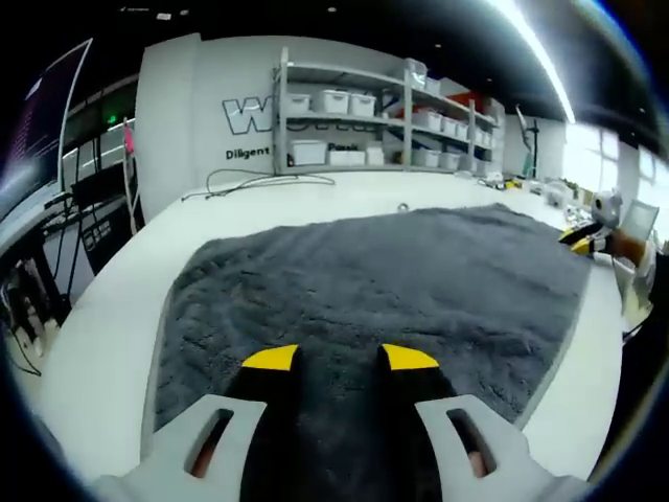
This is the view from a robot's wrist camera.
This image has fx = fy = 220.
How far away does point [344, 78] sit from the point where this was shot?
about 2053 millimeters

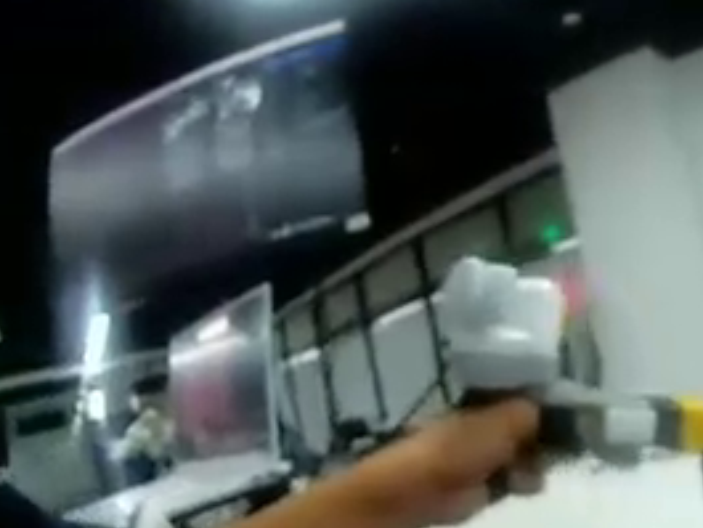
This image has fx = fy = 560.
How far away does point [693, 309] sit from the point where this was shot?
about 2400 millimeters

